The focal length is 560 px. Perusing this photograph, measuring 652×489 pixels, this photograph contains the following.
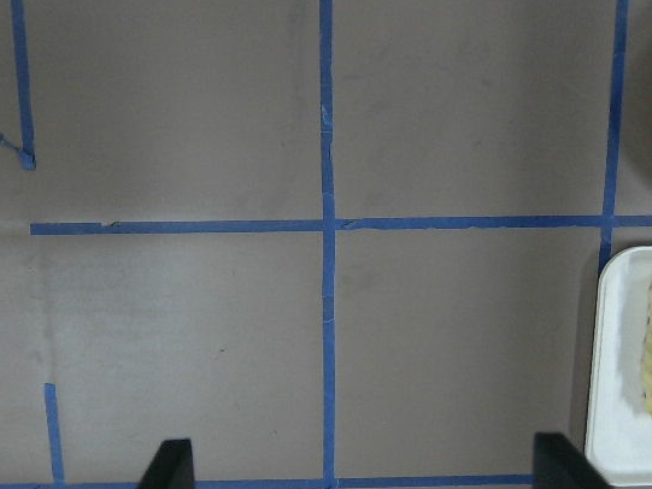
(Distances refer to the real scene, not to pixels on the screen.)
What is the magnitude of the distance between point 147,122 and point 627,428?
1.645 feet

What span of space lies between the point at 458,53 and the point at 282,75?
0.143 m

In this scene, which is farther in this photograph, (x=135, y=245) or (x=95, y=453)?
(x=95, y=453)

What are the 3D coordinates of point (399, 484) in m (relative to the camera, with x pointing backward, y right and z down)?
(-0.518, 0.068, 0.222)

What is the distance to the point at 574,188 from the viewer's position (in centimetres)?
47.6

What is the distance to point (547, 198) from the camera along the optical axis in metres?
0.477

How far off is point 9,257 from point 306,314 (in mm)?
258

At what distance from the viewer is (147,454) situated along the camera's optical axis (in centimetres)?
50.5

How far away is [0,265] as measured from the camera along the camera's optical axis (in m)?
0.472

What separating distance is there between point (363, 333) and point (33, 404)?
30.1 centimetres

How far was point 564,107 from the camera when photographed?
465 mm

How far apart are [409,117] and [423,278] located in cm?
13.7

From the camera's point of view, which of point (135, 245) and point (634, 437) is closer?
point (135, 245)

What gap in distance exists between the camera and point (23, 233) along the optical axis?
468 millimetres

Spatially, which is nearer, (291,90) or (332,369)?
(291,90)

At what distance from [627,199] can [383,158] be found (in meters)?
0.211

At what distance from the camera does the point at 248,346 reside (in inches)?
19.34

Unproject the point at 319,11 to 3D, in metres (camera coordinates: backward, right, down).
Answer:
(-0.446, -0.005, -0.185)

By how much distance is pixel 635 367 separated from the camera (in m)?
0.503

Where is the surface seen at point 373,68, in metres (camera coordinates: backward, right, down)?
(-0.455, 0.038, -0.143)

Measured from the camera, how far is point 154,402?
497mm
